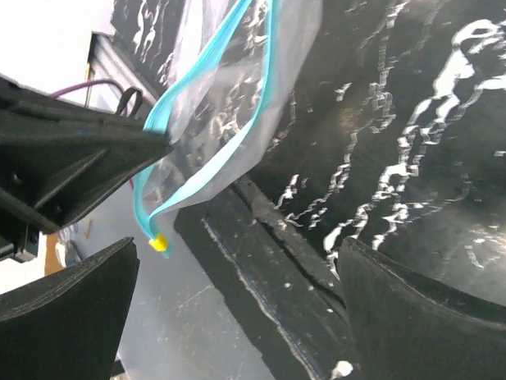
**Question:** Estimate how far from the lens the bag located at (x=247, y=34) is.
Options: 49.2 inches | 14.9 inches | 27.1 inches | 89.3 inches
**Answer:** 14.9 inches

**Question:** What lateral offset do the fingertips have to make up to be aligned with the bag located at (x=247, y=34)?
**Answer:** 0.5 inches to the right.

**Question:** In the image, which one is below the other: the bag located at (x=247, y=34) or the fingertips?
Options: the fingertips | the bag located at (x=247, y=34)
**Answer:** the fingertips

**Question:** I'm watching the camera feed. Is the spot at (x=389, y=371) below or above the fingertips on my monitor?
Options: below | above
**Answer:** below

